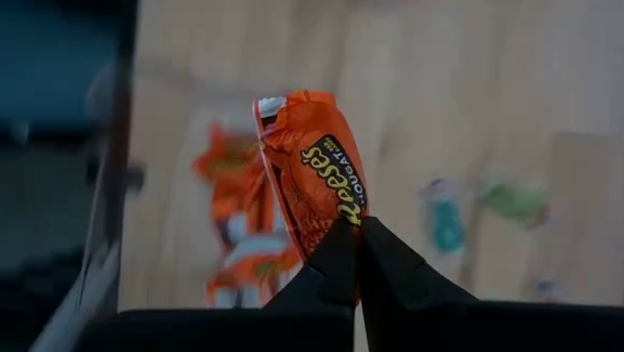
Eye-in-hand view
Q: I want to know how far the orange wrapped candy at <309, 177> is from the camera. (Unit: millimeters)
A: around 111 mm
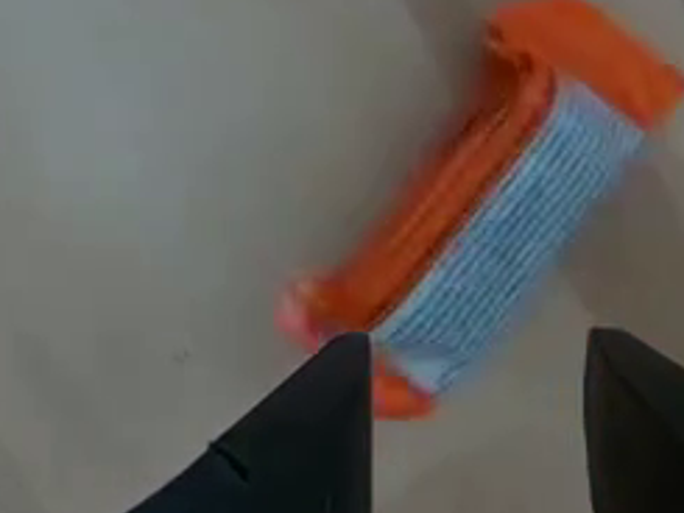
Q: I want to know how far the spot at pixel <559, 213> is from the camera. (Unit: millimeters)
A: around 169 mm
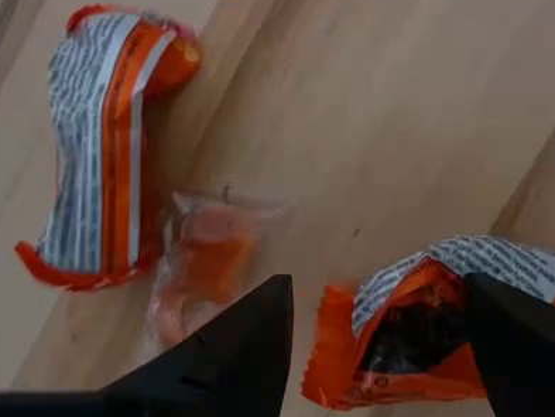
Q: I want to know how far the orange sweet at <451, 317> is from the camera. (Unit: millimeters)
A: around 99 mm
